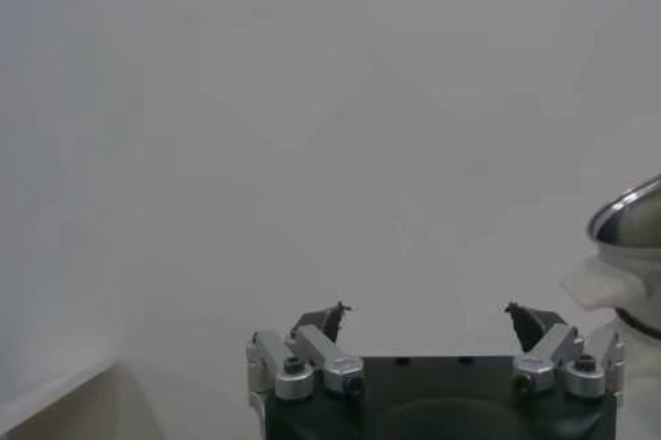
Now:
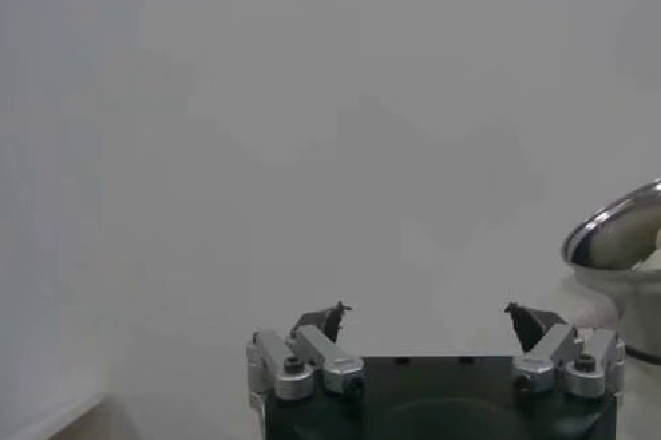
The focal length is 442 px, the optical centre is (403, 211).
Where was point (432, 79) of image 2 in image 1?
[457, 53]
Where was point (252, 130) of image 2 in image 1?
[271, 98]
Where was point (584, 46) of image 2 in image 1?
[616, 23]
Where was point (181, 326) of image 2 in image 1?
[194, 293]
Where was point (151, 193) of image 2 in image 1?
[169, 158]
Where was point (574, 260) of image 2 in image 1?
[600, 237]
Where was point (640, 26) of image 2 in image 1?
out of view
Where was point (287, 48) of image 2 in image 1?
[309, 16]
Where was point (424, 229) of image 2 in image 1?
[442, 206]
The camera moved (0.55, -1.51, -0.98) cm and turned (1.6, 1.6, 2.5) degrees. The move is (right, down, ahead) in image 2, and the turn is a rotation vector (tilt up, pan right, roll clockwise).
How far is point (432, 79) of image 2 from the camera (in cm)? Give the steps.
Match in image 1: (457, 53)
Lens distortion: small
Without the rotation = (457, 53) rotated by (-1.6, -1.6, -2.5) degrees = (437, 65)
Shift in y = 65 - 79 = -14 px
Pixels from centre = 65 - 211 = -146 px
Depth = (focal length · move down - pixels from centre · move ahead) / shift = (442 · (-1.51) - (-146) · (-0.98)) / (-14) = (-667.42 - 143.08) / (-14) = -810.5 / (-14) = 57.9 cm
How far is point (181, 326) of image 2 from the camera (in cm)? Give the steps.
Match in image 1: (194, 293)
Lens distortion: small
Without the rotation = (194, 293) rotated by (-1.6, -1.6, -2.5) degrees = (182, 317)
Shift in y = 317 - 326 = -9 px, too small to triangulate
Estimated depth ≈ 59.7 cm
